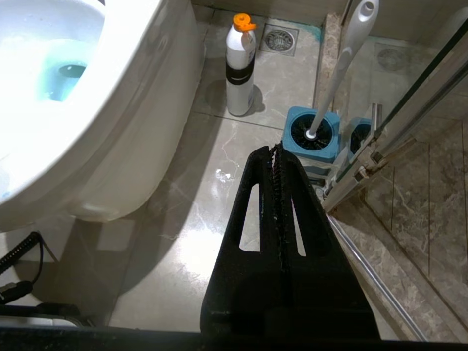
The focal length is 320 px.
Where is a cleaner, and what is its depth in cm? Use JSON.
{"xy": [240, 38], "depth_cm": 59.0}
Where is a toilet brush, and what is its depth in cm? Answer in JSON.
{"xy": [312, 126], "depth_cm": 57.6}
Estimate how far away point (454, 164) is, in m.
0.743
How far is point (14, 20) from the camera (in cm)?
50.6
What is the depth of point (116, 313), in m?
0.634
